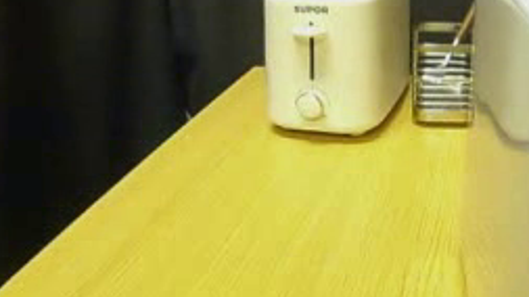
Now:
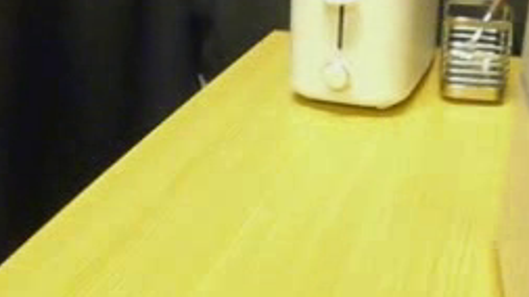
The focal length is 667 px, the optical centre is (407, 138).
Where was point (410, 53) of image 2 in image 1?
[381, 80]
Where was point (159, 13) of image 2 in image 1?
[144, 52]
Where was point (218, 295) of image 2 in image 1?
out of view
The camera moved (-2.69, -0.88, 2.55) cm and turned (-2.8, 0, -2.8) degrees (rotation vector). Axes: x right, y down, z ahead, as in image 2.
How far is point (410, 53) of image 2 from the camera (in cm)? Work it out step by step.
Same point in image 1: (381, 80)
Lens distortion: too large to triangulate
Depth by eye ≈ 69.4 cm
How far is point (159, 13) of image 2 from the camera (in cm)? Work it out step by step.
Same point in image 1: (144, 52)
Lens distortion: too large to triangulate
Depth by eye ≈ 86.0 cm
